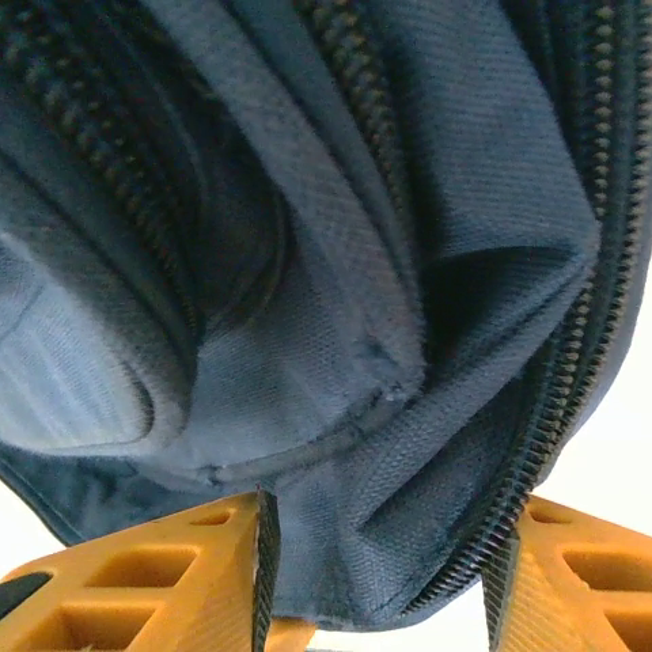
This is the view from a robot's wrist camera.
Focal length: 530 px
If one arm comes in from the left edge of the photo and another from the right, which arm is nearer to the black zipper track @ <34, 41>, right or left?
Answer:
Left
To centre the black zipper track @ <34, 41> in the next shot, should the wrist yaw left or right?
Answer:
Left
